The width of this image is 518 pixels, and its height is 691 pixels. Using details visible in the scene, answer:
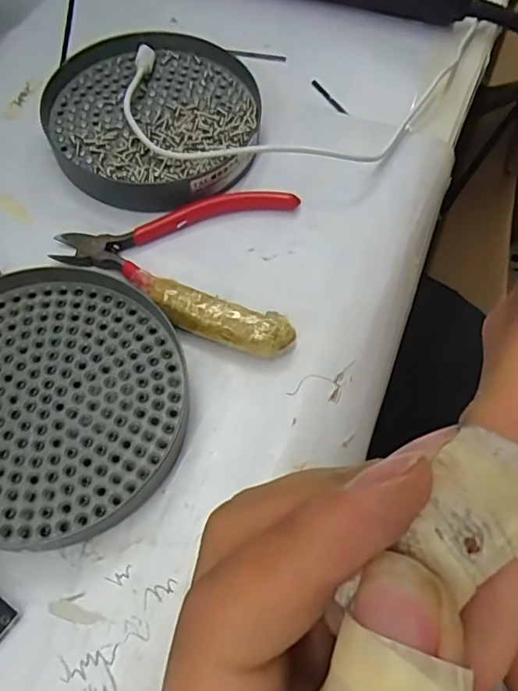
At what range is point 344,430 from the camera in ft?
0.740

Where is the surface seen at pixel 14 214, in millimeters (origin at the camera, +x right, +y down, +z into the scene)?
(-124, -67, 267)

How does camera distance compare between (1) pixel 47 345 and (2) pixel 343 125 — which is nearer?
(1) pixel 47 345

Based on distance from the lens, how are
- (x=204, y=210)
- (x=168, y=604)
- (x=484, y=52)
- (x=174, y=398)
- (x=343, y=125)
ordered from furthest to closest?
(x=484, y=52) > (x=343, y=125) > (x=204, y=210) > (x=174, y=398) > (x=168, y=604)

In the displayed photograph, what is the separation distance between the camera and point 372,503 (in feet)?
0.266

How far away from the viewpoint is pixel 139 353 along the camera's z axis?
225mm

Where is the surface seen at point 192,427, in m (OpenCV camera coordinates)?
(-0.028, 0.035, 0.224)

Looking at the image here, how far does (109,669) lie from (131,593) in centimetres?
2.4

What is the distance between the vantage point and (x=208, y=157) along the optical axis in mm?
266

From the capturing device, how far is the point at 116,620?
189mm

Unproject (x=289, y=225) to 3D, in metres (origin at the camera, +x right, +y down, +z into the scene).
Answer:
(0.015, -0.062, 0.271)

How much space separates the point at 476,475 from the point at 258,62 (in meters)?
0.315

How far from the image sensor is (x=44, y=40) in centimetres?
32.9

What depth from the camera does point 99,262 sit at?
0.249 meters

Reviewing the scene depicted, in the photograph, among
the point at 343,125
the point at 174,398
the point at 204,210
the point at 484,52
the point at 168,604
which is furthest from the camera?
the point at 484,52

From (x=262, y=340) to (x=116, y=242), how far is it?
0.090 metres

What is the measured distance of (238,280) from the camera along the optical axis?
0.254m

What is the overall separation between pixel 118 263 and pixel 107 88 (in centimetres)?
11.8

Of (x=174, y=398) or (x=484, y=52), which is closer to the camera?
(x=174, y=398)

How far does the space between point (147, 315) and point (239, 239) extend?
2.55 inches

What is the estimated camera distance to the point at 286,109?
0.311m

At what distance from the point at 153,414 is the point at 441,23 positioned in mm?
323

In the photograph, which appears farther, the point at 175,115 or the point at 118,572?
the point at 175,115
